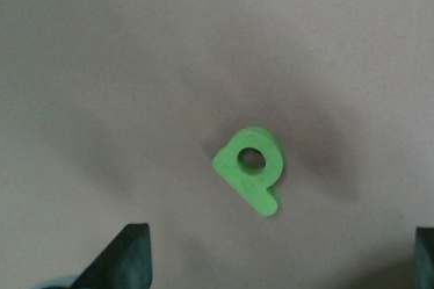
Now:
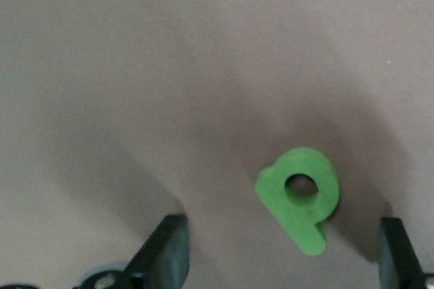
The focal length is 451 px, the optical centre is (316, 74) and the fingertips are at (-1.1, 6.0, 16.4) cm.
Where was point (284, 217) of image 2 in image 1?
[240, 185]
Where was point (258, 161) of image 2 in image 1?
[213, 142]
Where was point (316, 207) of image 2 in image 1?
[265, 174]
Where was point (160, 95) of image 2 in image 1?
[126, 97]
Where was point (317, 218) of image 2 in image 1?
[267, 183]
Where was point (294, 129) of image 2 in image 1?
[241, 111]
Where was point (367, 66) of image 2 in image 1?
[294, 53]
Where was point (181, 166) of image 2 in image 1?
[149, 153]
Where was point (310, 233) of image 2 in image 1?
[263, 197]
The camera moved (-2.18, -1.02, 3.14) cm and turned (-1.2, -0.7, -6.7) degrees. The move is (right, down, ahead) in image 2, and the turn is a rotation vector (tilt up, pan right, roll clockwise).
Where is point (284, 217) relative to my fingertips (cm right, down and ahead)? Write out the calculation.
Match in image 1: (240, 185)
Lens distortion: small
Without the rotation = (240, 185) rotated by (1.2, 0.7, 6.7) degrees = (234, 166)
Shift in y = 166 - 217 = -51 px
Pixels from centre = 166 - 74 = 92 px
Depth = (focal length * move down - pixels from centre * move ahead) / shift = (451 * (-1.02) - 92 * 3.14) / (-51) = (-460.02 - 288.88) / (-51) = -748.9 / (-51) = 14.7 cm
Right of the camera = (x - centre x) * depth / focal length = (284 - 316) * 14.7 / 451 = -1.0 cm
Down from the camera = (y - centre y) * depth / focal length = (217 - 74) * 14.7 / 451 = 4.7 cm
Offset = (right, down, depth) - fingertips = (-1.0, 4.7, 14.7) - (-1.1, 6.0, 16.4) = (0.1, -1.3, -1.7) cm
Would closing now pinch that exact spot? maybe
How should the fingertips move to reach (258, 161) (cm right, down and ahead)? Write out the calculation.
Match in image 1: (213, 142)
Lens distortion: small
Without the rotation = (213, 142) rotated by (1.2, 0.7, 6.7) degrees = (212, 120)
Shift in x = 212 - 258 = -46 px
Pixels from centre = 212 - 316 = -104 px
Depth = (focal length * move right - pixels from centre * move ahead) / shift = (451 * (-2.18) - (-104) * 3.14) / (-46) = (-983.18 - (-326.56)) / (-46) = -656.62 / (-46) = 14.3 cm
Right of the camera = (x - centre x) * depth / focal length = (258 - 316) * 14.3 / 451 = -1.8 cm
Down from the camera = (y - centre y) * depth / focal length = (161 - 74) * 14.3 / 451 = 2.8 cm
Offset = (right, down, depth) - fingertips = (-1.8, 2.8, 14.3) - (-1.1, 6.0, 16.4) = (-0.7, -3.2, -2.1) cm
Would closing now pinch that exact spot? no
